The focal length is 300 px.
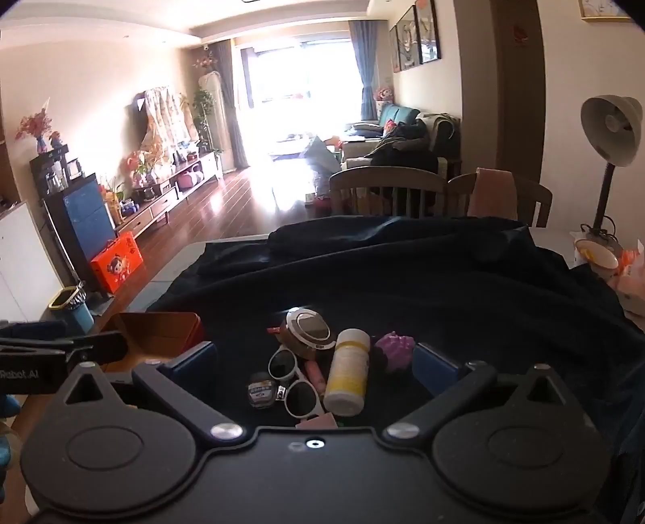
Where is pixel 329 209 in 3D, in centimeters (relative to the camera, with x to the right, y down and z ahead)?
(9.5, -57.7, 261.3)

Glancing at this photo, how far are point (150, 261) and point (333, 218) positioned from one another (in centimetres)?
229.7

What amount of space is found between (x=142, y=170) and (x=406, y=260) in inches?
128.58

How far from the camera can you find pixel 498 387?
0.241ft

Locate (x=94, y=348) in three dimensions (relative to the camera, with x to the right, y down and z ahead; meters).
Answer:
(-0.131, 0.043, 0.136)

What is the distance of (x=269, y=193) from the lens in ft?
11.573

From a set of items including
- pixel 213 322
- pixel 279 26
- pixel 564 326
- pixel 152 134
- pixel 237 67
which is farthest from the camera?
pixel 237 67

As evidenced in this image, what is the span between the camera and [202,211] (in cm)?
329.9

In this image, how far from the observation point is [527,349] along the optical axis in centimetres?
32.3

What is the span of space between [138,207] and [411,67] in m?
3.238

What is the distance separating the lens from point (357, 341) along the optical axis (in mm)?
354

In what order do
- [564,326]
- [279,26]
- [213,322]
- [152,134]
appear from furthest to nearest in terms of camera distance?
1. [279,26]
2. [152,134]
3. [213,322]
4. [564,326]

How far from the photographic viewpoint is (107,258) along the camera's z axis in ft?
6.247

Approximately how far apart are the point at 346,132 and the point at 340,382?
4.085 m

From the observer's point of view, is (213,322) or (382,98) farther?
(382,98)

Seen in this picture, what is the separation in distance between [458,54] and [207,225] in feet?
8.945

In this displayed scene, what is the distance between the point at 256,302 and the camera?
1.595ft

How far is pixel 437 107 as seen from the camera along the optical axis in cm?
213.9

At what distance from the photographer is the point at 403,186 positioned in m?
1.060

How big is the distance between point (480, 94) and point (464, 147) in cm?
42.7

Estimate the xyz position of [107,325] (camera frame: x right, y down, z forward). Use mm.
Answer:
(-345, 82, 400)

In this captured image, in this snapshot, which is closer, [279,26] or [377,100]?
[279,26]

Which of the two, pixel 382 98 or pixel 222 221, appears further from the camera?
pixel 382 98
